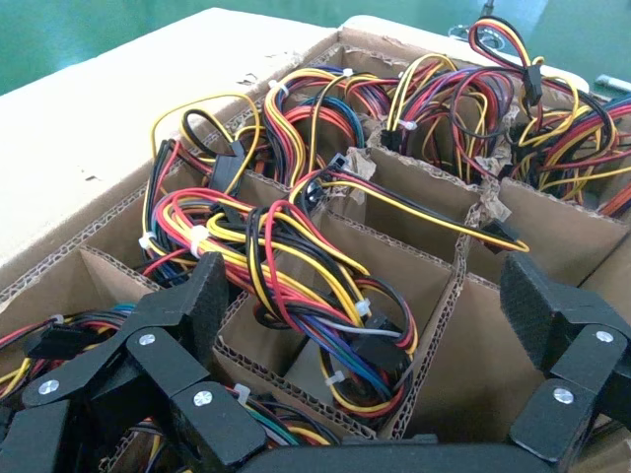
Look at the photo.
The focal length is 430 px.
Q1. Identify the one closer to the camera: the divider grid @ column 455, row 285 or the spot at pixel column 555, row 25.
1. the spot at pixel column 555, row 25
2. the divider grid @ column 455, row 285
A1. 2

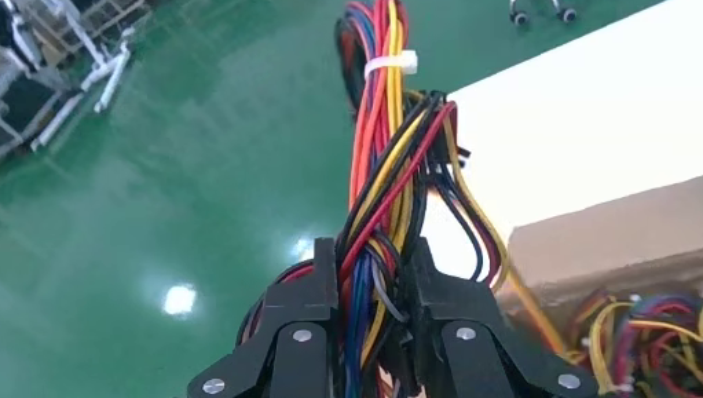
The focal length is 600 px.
Q2. Identify the one closer to the camera: the spot at pixel column 262, row 83 or the spot at pixel column 268, row 199.
1. the spot at pixel column 262, row 83
2. the spot at pixel column 268, row 199
A2. 2

